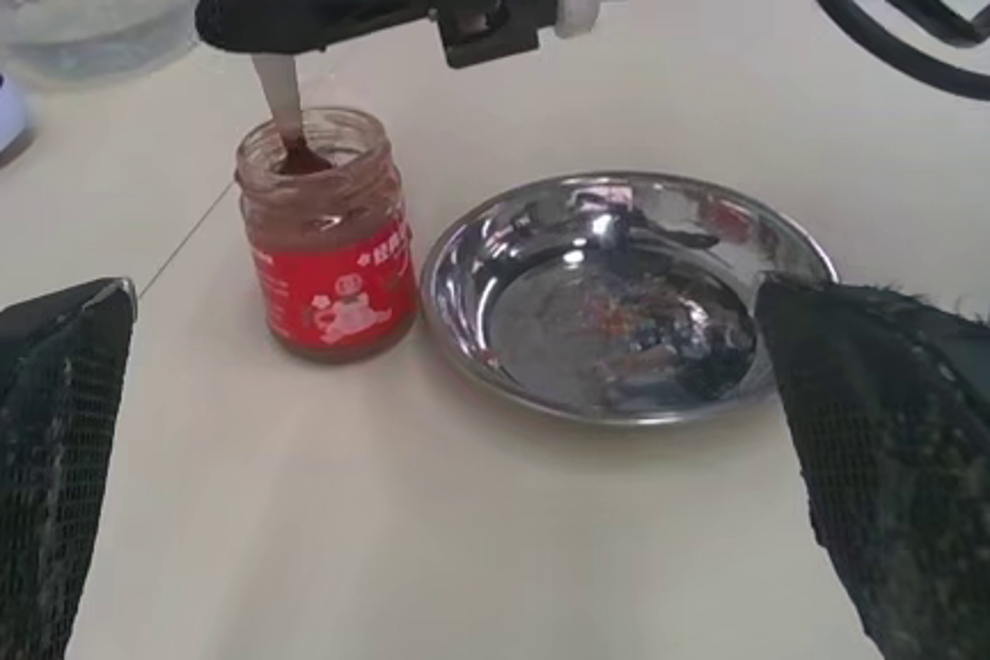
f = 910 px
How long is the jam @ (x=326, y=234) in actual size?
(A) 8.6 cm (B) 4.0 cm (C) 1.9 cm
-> (A) 8.6 cm
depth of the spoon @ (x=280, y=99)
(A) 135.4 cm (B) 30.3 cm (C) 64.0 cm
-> (B) 30.3 cm
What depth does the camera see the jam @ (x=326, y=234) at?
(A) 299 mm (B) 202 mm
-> (A) 299 mm
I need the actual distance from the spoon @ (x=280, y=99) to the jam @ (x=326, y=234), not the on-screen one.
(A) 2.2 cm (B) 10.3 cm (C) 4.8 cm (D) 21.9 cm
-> (C) 4.8 cm
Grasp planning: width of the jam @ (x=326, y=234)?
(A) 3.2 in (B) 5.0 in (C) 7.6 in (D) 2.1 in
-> (D) 2.1 in
